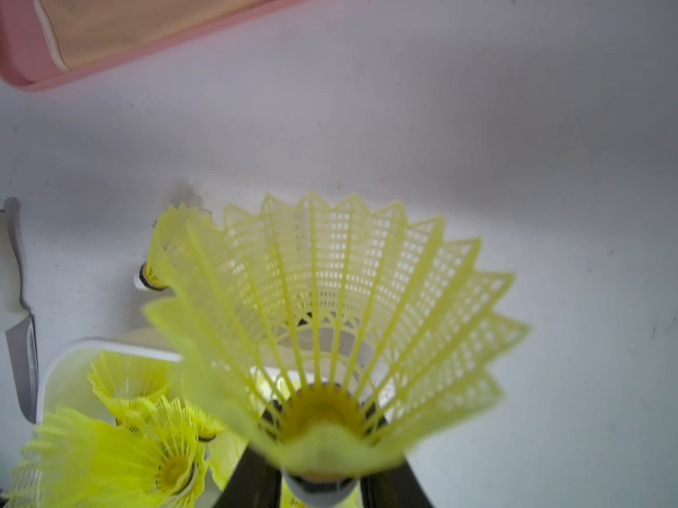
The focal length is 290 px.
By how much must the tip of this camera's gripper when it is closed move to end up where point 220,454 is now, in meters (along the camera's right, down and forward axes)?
(-0.086, 0.097, 0.122)

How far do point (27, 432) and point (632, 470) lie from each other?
536mm

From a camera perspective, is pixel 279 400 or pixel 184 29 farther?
pixel 184 29

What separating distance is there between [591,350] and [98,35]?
0.465 m

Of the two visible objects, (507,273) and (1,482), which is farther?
(1,482)

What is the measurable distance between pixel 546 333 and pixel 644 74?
18.7 cm

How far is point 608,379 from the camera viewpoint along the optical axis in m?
0.234

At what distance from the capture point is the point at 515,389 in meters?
0.238

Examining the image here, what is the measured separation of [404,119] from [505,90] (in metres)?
0.076

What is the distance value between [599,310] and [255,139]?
29.5cm

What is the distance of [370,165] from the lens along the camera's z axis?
233mm

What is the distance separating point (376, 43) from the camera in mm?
228

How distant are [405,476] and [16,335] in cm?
38.1

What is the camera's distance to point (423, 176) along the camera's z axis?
0.761 feet

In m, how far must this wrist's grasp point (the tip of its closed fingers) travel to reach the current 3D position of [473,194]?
0.199

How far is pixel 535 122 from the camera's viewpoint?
22.7 cm

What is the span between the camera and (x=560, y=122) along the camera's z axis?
22.7 centimetres

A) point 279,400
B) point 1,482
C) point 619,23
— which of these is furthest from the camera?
point 1,482

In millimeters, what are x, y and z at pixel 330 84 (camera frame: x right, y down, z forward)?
(-8, -128, 231)

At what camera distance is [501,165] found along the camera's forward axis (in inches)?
9.04

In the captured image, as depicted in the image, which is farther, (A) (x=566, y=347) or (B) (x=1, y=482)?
(B) (x=1, y=482)

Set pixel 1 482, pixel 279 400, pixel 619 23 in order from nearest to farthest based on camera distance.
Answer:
pixel 279 400 < pixel 619 23 < pixel 1 482

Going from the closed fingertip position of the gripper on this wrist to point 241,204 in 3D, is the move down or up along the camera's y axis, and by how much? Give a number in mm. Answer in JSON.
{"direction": "up", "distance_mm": 90}

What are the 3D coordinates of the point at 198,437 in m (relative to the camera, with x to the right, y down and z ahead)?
(-0.109, 0.133, 0.212)

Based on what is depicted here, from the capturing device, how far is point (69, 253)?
248 mm

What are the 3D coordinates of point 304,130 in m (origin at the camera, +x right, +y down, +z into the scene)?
(-0.029, -0.095, 0.233)

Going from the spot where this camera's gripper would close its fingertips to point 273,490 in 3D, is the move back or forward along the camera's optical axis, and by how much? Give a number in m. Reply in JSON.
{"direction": "back", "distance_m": 0.023}
